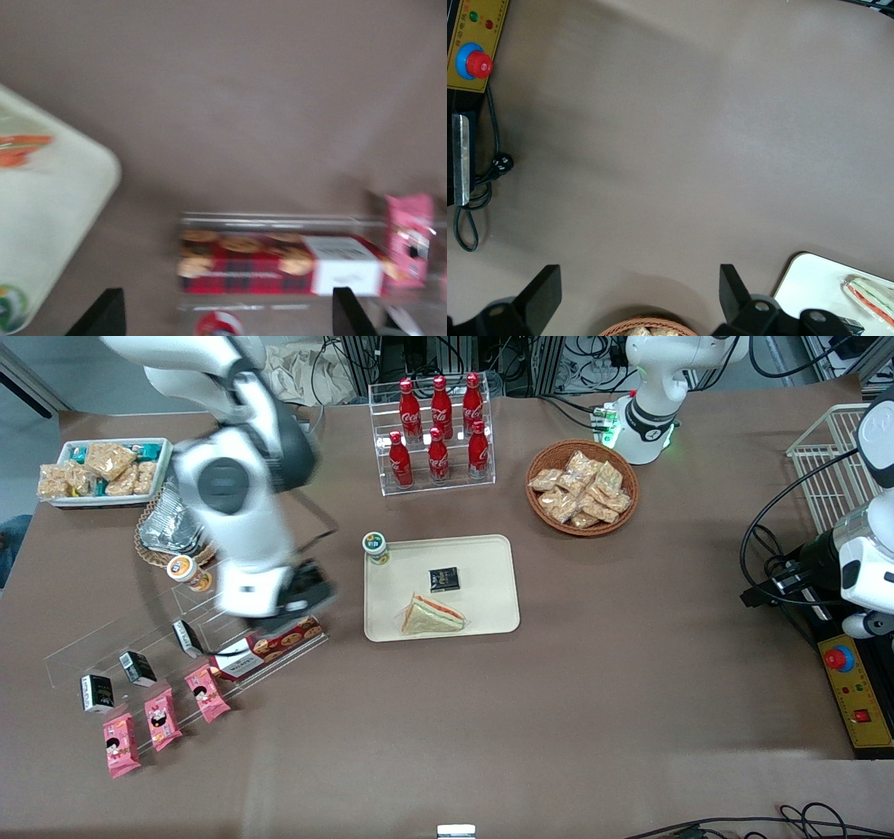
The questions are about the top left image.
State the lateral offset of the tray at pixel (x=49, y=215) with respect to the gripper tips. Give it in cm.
left by 24 cm

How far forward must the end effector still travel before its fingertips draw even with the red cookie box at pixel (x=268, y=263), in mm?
about 210 mm

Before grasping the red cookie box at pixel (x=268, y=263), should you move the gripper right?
yes

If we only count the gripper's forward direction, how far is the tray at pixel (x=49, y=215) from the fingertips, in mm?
about 274 mm

